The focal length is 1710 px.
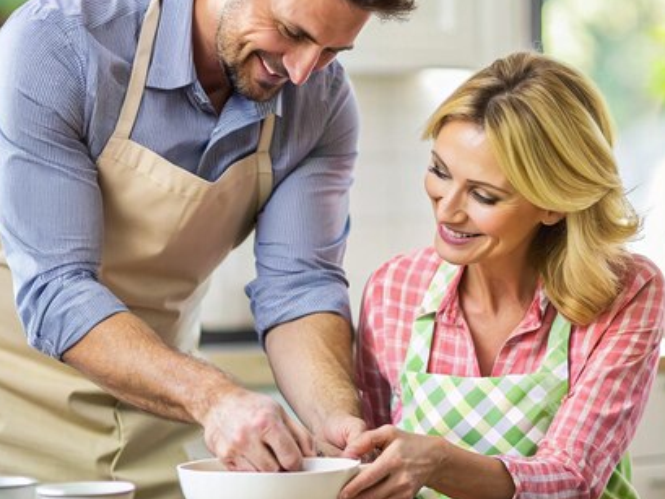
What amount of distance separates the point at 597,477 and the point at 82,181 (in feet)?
2.76

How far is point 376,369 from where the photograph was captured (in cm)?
270

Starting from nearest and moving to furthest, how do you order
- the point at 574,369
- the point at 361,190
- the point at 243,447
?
the point at 243,447
the point at 574,369
the point at 361,190

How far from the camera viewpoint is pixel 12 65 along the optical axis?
93.6 inches

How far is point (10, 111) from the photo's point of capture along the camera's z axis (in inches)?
92.5

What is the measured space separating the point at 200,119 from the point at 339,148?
28cm

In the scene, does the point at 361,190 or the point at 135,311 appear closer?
the point at 135,311

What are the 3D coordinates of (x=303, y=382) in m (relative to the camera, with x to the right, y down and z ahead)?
(-0.04, 0.19, 2.50)

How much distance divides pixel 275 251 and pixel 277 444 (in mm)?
616

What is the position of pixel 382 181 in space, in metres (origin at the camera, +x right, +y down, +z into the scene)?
(0.14, -0.19, 4.65)

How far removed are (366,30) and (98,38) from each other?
1907mm

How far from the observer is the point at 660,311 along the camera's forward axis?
8.52 ft

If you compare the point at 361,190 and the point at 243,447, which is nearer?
the point at 243,447

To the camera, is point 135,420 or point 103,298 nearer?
point 103,298

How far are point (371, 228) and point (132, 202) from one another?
214cm

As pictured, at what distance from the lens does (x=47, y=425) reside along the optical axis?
2.70 meters

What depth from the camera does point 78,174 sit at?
7.73 feet

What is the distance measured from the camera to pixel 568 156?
2604mm

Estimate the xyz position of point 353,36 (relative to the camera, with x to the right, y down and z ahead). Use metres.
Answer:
(0.03, -0.29, 2.36)

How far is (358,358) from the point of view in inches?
107

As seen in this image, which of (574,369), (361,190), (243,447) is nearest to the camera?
(243,447)

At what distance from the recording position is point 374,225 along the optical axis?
4.62m

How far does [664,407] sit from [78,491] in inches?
106
